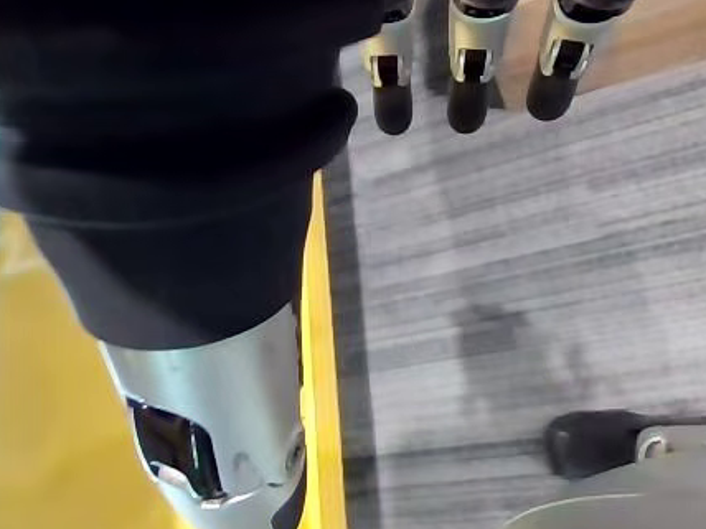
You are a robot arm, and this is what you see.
Find the carpet and give the pixel. Not visible? Then just say not visible.
Answer: [675, 254]
If I'm looking through this camera, how far away is the point at [121, 341], in inches?
Answer: The photo places the point at [121, 341] at a depth of 2.6 inches.
Find which of the point at [685, 505] and the point at [536, 313] lies farther from the camera.
Answer: Of the point at [685, 505] and the point at [536, 313], the one with the larger depth is the point at [536, 313].
